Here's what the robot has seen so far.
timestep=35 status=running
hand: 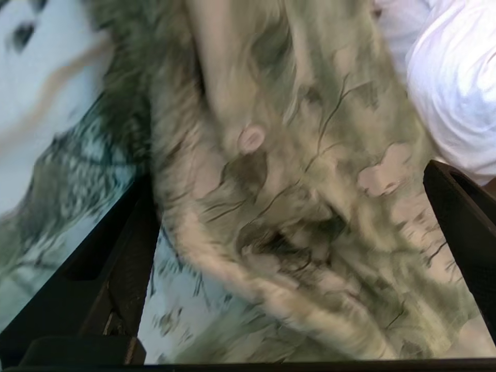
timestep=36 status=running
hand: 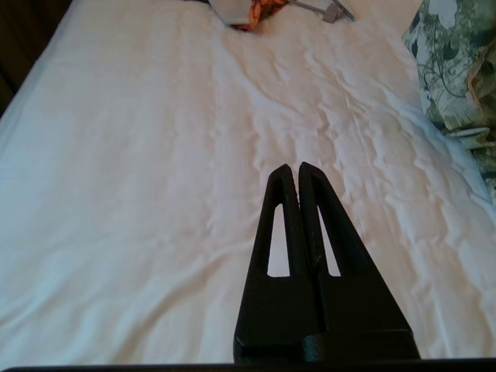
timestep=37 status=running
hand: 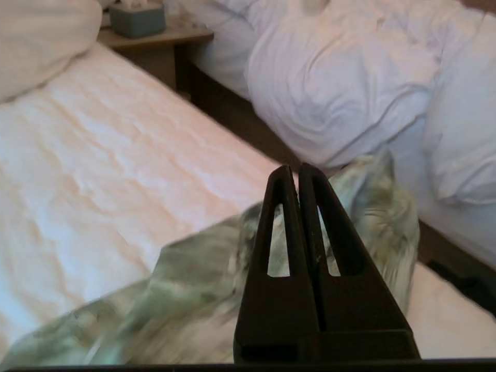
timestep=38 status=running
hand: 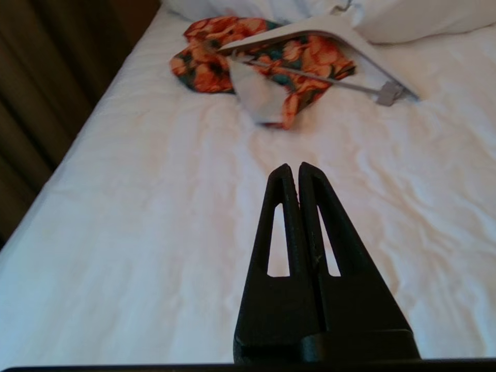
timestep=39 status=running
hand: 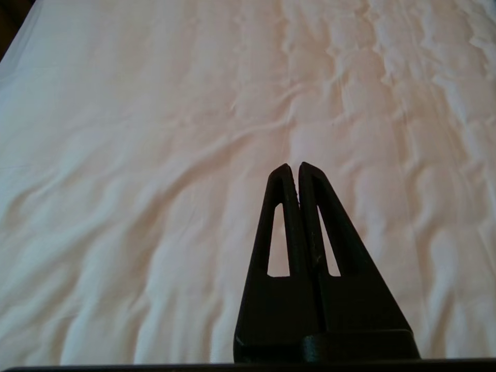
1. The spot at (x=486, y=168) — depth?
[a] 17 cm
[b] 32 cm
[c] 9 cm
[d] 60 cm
[b]
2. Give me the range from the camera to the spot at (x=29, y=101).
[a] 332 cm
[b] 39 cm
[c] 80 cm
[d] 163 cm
[b]
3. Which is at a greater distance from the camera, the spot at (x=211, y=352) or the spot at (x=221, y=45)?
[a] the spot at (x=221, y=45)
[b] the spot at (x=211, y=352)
[a]
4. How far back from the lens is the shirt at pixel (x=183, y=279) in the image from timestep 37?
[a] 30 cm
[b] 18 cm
[a]
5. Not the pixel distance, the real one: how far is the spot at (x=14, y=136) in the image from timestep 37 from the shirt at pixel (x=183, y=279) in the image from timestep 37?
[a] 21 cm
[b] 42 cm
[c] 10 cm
[b]
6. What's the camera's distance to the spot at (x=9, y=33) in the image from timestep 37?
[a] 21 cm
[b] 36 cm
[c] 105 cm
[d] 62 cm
[d]
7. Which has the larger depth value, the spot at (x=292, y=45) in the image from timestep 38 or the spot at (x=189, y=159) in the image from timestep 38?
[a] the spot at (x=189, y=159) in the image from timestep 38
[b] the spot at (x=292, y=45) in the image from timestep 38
[b]
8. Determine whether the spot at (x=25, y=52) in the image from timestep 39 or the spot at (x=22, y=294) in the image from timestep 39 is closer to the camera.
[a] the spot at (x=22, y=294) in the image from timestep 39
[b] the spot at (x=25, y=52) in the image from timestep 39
[a]
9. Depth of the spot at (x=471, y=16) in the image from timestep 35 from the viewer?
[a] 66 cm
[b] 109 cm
[a]
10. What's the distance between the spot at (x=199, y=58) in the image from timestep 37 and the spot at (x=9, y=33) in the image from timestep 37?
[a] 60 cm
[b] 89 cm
[b]
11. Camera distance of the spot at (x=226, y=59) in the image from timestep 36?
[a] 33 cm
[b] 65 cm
[b]
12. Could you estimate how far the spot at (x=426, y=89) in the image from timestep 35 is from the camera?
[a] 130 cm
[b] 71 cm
[b]
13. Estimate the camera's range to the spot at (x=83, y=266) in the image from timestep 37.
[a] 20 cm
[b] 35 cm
[b]
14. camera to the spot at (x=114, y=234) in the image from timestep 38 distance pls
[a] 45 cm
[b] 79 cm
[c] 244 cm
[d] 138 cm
[a]
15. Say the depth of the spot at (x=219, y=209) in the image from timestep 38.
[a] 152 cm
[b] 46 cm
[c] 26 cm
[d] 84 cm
[b]
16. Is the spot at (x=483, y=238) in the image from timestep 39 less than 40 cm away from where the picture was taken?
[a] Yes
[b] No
[a]
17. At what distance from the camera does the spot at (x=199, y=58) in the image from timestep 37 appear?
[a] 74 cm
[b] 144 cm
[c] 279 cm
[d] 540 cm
[b]
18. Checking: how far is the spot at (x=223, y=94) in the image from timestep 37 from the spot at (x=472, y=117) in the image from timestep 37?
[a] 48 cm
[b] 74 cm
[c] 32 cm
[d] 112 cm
[d]
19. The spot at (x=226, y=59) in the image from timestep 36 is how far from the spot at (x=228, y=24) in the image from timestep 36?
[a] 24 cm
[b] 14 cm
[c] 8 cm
[b]
